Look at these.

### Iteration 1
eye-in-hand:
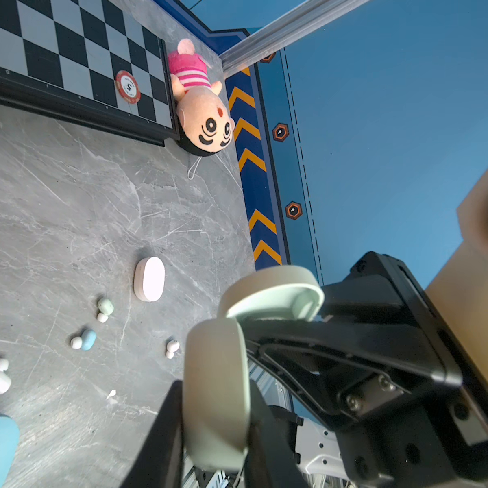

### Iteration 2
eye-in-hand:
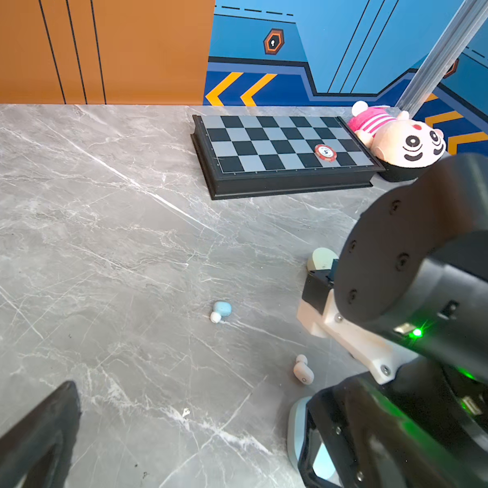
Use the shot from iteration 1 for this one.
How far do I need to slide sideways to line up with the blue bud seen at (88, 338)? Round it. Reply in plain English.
Estimate: 14 cm to the left.

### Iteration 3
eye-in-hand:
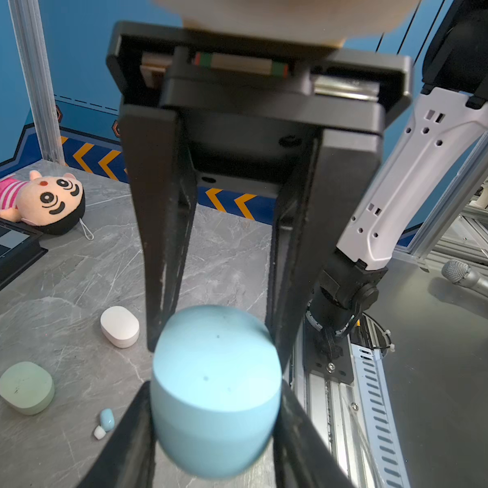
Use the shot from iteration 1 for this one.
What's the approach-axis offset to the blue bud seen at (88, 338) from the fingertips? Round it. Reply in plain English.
17 cm ahead.

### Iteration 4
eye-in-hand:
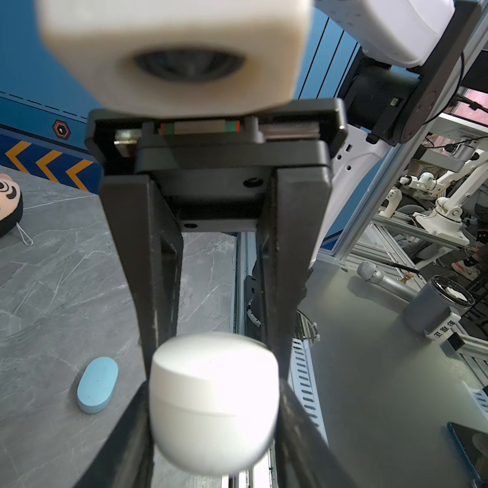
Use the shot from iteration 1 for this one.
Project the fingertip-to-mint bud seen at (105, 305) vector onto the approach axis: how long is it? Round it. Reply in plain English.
Approx. 21 cm.
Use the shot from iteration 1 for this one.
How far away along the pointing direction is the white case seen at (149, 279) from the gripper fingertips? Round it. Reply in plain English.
Roughly 26 cm ahead of the tips.
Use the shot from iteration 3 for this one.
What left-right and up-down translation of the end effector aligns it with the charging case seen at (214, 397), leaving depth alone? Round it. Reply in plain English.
0 cm to the right and 2 cm up to line up with the charging case seen at (214, 397).
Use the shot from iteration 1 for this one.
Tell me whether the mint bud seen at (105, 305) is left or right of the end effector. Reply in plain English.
The answer is left.
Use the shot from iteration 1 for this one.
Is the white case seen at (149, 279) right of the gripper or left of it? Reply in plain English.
Hmm, left.
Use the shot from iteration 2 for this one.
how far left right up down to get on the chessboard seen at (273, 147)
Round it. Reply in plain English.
Just 11 cm to the right and 1 cm up.
